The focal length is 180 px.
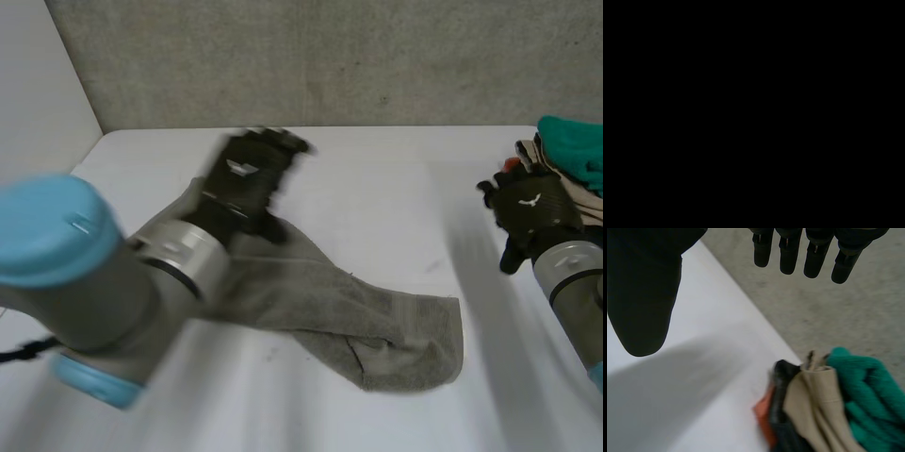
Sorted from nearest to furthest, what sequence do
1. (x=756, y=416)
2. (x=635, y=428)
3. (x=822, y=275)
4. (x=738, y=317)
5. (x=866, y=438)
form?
1. (x=635, y=428)
2. (x=866, y=438)
3. (x=756, y=416)
4. (x=738, y=317)
5. (x=822, y=275)

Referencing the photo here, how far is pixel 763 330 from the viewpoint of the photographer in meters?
0.585

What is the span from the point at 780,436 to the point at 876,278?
0.561 metres

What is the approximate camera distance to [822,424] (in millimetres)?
224

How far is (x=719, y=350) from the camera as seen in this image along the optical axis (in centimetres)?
32.6

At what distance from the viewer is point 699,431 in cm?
20.2

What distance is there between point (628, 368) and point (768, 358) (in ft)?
1.078

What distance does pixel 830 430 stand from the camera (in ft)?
0.714

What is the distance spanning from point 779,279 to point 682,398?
0.536 metres

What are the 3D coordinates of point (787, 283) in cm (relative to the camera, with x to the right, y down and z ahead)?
(11.6, -19.1, 63.5)

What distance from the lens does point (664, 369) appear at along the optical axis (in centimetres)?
21.7

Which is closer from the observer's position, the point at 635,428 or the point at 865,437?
the point at 635,428

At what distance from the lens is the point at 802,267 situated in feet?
1.998

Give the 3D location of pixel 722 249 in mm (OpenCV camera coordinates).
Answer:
(-116, -323, 669)

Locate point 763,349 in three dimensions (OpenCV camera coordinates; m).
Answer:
(0.024, 0.029, 0.482)

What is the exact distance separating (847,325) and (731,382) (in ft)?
1.599

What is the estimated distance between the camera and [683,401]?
0.209 metres

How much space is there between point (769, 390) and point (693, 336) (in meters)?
0.185

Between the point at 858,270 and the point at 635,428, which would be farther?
the point at 858,270

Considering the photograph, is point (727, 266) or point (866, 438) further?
point (727, 266)

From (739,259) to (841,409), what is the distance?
1.954 ft

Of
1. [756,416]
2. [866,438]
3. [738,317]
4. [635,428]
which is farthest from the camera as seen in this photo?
[738,317]

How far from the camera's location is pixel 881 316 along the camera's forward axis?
0.579m
